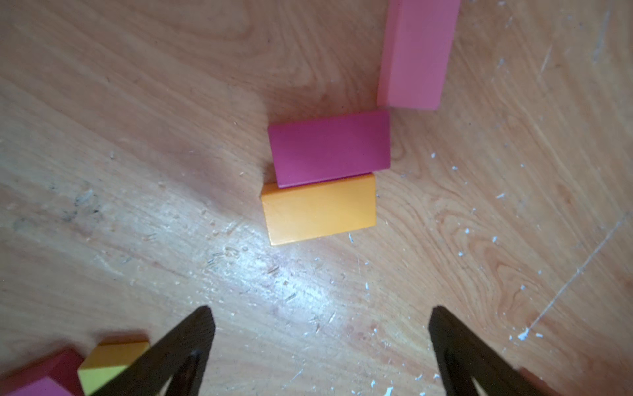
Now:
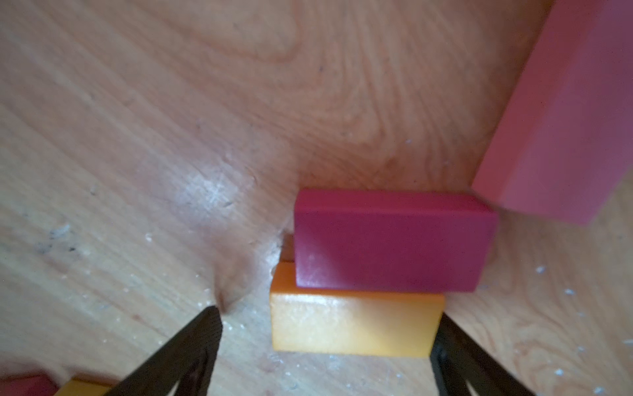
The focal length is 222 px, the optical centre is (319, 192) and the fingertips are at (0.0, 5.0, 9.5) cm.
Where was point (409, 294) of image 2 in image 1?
[353, 179]
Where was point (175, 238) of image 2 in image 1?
[182, 182]
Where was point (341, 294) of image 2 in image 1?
[310, 188]
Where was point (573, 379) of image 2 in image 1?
[477, 234]
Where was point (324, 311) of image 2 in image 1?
[301, 204]
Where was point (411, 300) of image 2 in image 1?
[354, 182]
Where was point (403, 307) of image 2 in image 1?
[350, 188]
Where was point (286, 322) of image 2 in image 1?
[276, 221]
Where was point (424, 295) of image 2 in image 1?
[362, 177]
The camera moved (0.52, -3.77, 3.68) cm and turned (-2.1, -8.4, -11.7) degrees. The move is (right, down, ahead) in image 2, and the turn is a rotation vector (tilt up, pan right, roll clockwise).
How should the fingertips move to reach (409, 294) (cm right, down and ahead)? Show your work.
Match in image 1: (353, 179)
Lens distortion: small
With the camera's turn undone = (353, 179) rotated by (2.1, 8.4, 11.7) degrees = (390, 181)
Parallax in y = 181 - 294 = -113 px
Pixels from centre = 181 - 192 = -11 px
Depth = (focal length · move down - pixels from centre · move ahead) / parallax = (222 · (-3.77) - (-11) · 3.68) / (-113) = (-836.94 - (-40.48)) / (-113) = -796.46 / (-113) = 7.0 cm
Right of the camera ≈ 2.9 cm
Down from the camera ≈ 3.0 cm
From the fingertips = (right, down, depth) - fingertips = (2.9, 3.0, 7.0) - (0.0, 5.0, 9.5) = (2.9, -2.0, -2.5) cm
Would closing now pinch that exact spot? no
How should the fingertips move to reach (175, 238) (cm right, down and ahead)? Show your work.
Match in image 1: (182, 182)
Lens distortion: small
With the camera's turn undone = (182, 182) rotated by (2.1, 8.4, 11.7) degrees = (228, 152)
Parallax in y = 152 - 238 = -86 px
Pixels from centre = 152 - 192 = -40 px
Depth = (focal length · move down - pixels from centre · move ahead) / parallax = (222 · (-3.77) - (-40) · 3.68) / (-86) = (-836.94 - (-147.2)) / (-86) = -689.74 / (-86) = 8.0 cm
Right of the camera = (x - centre x) · depth / focal length = (175 - 319) · 8.0 / 222 = -5.2 cm
Down from the camera = (y - centre y) · depth / focal length = (238 - 192) · 8.0 / 222 = 1.7 cm
From the fingertips = (right, down, depth) - fingertips = (-5.2, 1.7, 8.0) - (0.0, 5.0, 9.5) = (-5.2, -3.3, -1.5) cm
Would closing now pinch that exact spot? no
